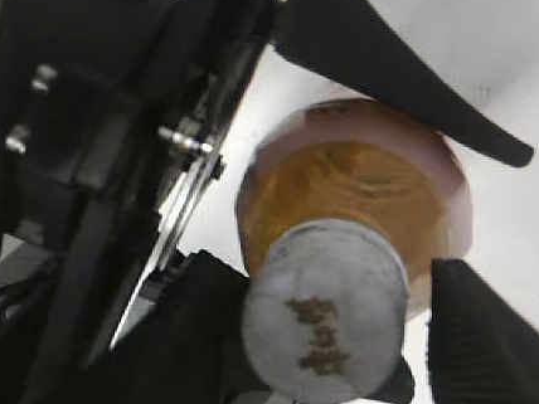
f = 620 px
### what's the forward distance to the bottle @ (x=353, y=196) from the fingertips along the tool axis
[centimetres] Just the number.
2.7

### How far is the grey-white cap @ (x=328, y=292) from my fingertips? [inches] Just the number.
0.6

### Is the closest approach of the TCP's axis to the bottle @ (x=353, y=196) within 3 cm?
Yes.

